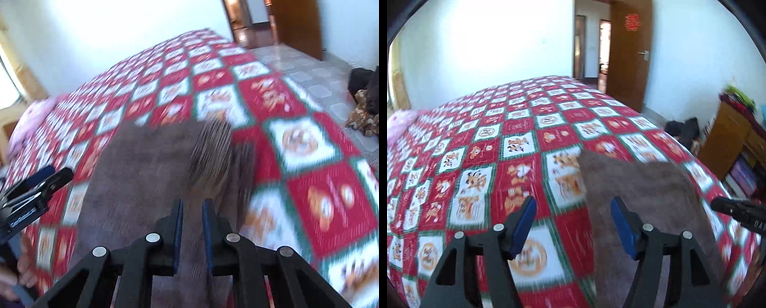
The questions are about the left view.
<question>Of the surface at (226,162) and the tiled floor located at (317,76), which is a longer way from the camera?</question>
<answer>My answer is the tiled floor located at (317,76).</answer>
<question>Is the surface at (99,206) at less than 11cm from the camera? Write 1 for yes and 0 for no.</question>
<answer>0</answer>
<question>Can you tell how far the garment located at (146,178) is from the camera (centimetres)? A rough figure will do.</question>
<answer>Looks like 21cm.</answer>
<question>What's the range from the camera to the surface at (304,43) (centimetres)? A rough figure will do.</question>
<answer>150cm from the camera.</answer>
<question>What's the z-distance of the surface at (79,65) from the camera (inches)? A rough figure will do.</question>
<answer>Estimated at 72in.</answer>
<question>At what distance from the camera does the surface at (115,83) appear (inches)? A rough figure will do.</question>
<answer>Approximately 28in.</answer>
